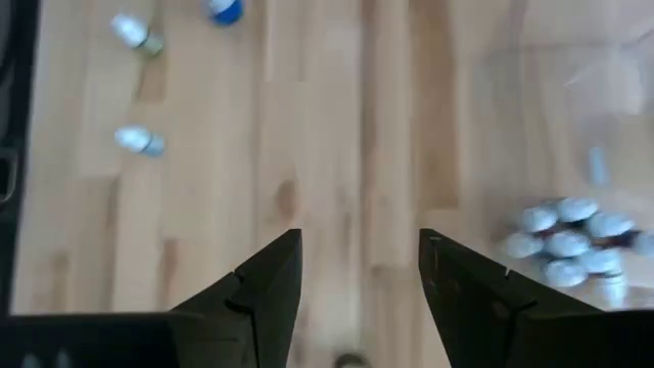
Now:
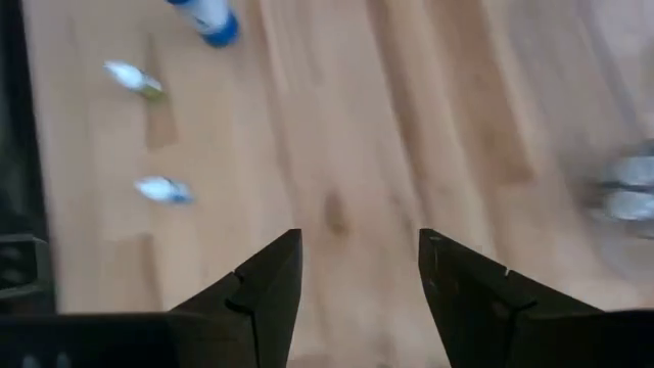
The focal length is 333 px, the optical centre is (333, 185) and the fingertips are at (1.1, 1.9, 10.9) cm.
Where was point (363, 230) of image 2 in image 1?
[307, 218]
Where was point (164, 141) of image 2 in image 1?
[151, 97]
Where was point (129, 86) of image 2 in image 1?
[129, 41]
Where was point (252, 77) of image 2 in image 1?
[245, 60]
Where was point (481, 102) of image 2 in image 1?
[433, 132]
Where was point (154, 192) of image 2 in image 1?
[130, 141]
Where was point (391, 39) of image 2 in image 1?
[372, 59]
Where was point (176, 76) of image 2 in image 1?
[176, 42]
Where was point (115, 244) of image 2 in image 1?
[84, 181]
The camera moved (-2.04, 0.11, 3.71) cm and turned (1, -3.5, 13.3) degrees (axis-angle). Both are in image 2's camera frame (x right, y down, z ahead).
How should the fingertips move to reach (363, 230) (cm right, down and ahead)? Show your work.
In image 1: (307, 218)
Lens distortion: small
Corrected for the turn = (307, 218) rotated by (-1, 3.5, -13.3) degrees = (336, 227)
Parallax in x = 336 - 363 = -27 px
Pixels from centre = 336 - 333 = 3 px
Depth = (focal length * move right - pixels from centre * move ahead) / parallax = (333 * (-2.04) - 3 * 3.71) / (-27) = (-679.32 - 11.13) / (-27) = -690.45 / (-27) = 25.6 cm
Right of the camera = (x - centre x) * depth / focal length = (363 - 333) * 25.6 / 333 = 2.3 cm
Down from the camera = (y - centre y) * depth / focal length = (230 - 185) * 25.6 / 333 = 3.5 cm
Offset = (right, down, depth) - fingertips = (2.3, 3.5, 25.6) - (1.1, 1.9, 10.9) = (1.2, 1.6, 14.7) cm
Would the fingertips close on that exact spot? no
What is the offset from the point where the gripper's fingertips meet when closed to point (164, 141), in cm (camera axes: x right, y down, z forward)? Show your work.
In image 1: (151, 97)
Lens distortion: small
Corrected for the turn = (151, 97) rotated by (-1, 3.5, -13.3) degrees = (163, 146)
Parallax in y = 146 - 141 = 5 px, too small to triangulate
Estimated depth: about 28.8 cm
Right of the camera: about -14.8 cm
Down from the camera: about -3.8 cm
Offset = (right, down, depth) - fingertips = (-14.8, -3.8, 28.8) - (1.1, 1.9, 10.9) = (-15.9, -5.7, 17.9) cm
Would the fingertips close on that exact spot? no
